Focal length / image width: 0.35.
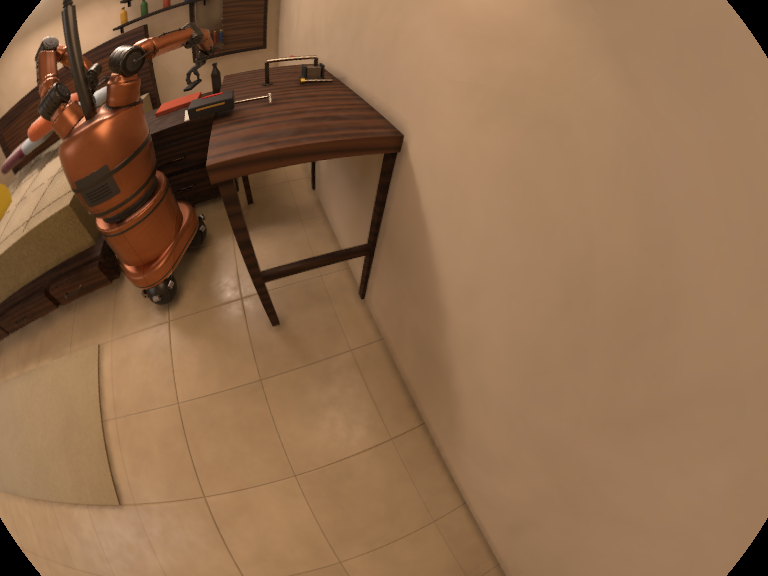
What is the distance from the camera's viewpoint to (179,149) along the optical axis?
99.6cm

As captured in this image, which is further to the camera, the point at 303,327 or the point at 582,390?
the point at 303,327

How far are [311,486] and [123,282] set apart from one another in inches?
56.95

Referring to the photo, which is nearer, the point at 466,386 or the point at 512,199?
the point at 512,199

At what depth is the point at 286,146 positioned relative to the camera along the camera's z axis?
1.567 feet

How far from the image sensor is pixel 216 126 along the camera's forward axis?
1.672ft

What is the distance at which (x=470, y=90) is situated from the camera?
0.353 m

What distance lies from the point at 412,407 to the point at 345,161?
101.8cm

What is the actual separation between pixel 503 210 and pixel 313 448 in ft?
3.195

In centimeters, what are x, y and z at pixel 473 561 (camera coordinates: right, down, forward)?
(36.8, 112.3, 65.2)

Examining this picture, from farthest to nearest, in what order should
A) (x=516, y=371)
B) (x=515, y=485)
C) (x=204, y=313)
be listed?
1. (x=204, y=313)
2. (x=515, y=485)
3. (x=516, y=371)

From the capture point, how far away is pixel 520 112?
293 mm

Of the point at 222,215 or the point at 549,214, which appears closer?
the point at 549,214

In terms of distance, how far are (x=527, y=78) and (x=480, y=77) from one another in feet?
0.310

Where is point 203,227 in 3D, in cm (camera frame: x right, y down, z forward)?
(-92.5, -31.0, 114.5)

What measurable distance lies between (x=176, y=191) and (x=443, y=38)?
1505mm

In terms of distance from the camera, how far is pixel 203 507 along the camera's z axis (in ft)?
2.034

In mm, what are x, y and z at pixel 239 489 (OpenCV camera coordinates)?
(-540, 753, 707)

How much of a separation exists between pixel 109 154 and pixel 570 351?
1.276m

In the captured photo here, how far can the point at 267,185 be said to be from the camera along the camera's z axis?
1.570 metres

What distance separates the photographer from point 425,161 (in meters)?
0.539

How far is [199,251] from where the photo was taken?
1.220 metres

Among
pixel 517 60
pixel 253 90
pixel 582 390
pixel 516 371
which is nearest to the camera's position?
pixel 517 60
